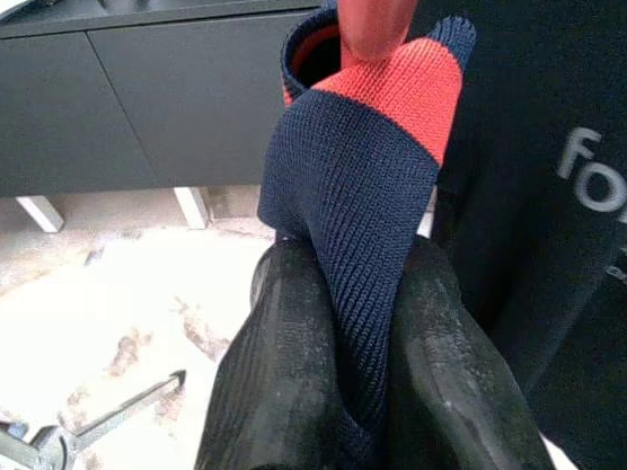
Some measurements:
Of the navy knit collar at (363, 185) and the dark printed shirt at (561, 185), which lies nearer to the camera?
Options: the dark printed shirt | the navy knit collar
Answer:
the navy knit collar
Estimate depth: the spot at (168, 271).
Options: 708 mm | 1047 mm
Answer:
1047 mm
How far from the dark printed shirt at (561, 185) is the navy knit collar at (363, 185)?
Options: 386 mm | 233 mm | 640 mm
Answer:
233 mm
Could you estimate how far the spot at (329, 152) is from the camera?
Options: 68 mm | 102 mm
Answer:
68 mm
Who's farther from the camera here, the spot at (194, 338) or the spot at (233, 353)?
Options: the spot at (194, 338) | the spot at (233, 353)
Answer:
the spot at (194, 338)
